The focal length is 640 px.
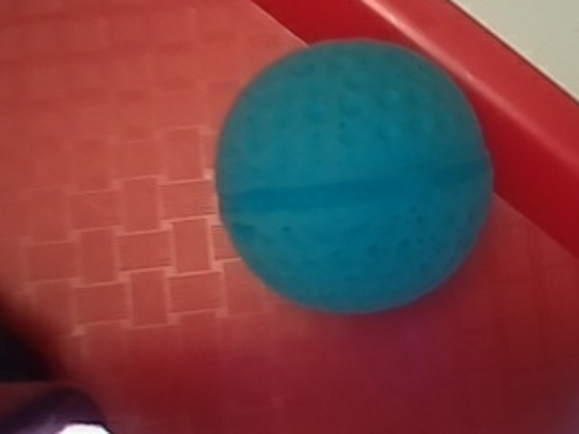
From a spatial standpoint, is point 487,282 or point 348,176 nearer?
point 348,176

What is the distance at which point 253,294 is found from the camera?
0.115 m

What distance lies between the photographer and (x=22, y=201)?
0.118 meters

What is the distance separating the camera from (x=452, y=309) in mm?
114

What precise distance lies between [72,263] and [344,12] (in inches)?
2.57

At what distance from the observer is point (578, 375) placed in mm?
113

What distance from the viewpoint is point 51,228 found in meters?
0.118

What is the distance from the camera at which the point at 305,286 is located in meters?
0.085

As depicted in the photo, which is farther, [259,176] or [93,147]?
[93,147]

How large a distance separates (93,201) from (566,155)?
83 millimetres

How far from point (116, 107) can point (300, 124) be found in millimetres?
51

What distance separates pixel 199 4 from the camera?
0.121 metres

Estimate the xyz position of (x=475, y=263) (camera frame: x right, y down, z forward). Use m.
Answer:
(0.034, 0.009, 0.115)

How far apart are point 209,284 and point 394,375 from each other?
37 millimetres

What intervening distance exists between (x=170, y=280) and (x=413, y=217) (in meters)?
0.053

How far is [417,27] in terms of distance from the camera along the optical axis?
103 mm

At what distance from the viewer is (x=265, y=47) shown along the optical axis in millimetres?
120

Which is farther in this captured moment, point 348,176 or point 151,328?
point 151,328

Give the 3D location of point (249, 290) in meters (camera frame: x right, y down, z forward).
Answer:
(-0.007, 0.013, 0.115)

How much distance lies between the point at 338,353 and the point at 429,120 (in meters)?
0.050

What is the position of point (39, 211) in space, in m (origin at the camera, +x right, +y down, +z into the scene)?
(-0.045, -0.001, 0.118)
